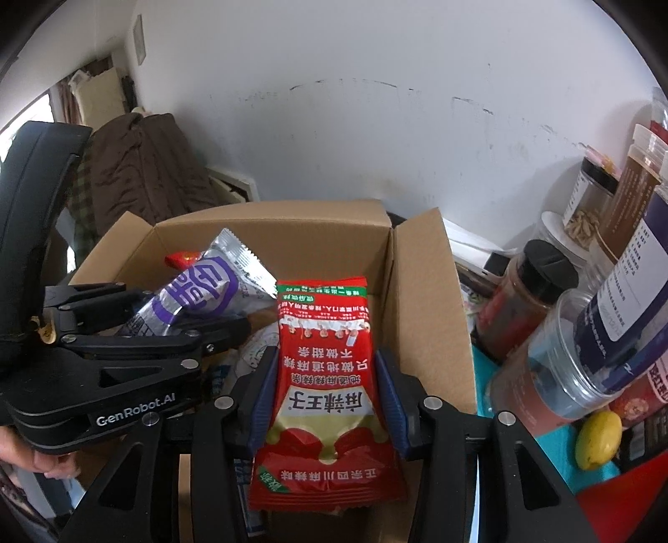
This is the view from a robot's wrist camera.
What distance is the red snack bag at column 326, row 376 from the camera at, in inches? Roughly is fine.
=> 4 inches
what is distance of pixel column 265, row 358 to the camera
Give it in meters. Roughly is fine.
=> 0.11 meters
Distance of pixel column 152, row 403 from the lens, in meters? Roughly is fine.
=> 0.07 meters
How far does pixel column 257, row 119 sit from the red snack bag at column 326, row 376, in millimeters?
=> 605 millimeters
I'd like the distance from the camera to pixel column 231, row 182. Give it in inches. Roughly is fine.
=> 30 inches
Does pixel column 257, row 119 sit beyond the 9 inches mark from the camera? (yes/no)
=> yes
